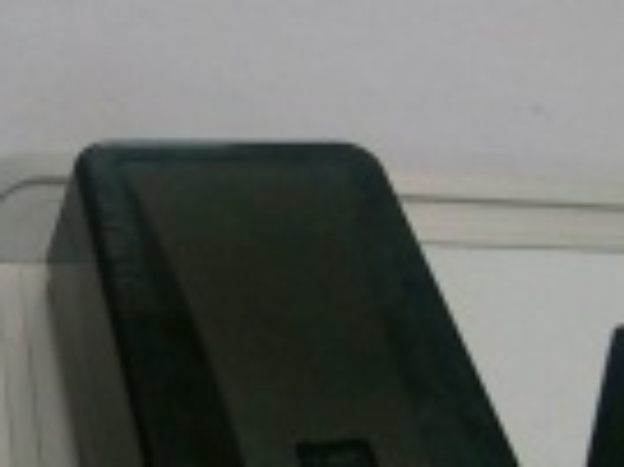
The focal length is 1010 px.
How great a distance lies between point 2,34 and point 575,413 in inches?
5.43

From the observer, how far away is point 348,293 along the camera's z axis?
146mm

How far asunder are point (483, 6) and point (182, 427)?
193 mm

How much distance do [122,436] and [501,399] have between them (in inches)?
3.29

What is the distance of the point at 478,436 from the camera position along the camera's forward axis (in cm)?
13.6

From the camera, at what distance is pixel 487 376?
0.19 m

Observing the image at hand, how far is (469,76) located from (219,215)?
130mm

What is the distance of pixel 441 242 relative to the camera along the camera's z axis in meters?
0.20

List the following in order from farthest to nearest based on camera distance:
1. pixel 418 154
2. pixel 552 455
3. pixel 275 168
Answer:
pixel 418 154, pixel 552 455, pixel 275 168

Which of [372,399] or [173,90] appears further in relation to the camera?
[173,90]

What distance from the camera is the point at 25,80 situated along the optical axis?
210 mm

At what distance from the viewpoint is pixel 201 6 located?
0.25 m

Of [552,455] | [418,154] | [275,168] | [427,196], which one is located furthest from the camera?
[418,154]

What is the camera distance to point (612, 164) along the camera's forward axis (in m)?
0.26

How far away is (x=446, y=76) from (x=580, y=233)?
61mm

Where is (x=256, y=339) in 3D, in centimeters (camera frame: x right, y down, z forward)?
(-0.7, 1.4, 13.5)

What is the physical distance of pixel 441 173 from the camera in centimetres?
23.5

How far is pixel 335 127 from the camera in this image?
0.766ft

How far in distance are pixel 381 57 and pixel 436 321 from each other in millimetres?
121

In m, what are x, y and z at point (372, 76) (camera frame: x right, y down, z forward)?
(0.012, -0.036, 0.250)

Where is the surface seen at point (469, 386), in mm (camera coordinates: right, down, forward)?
(20, 21, 142)

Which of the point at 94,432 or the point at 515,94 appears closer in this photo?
the point at 94,432

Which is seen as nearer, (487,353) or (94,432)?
(94,432)
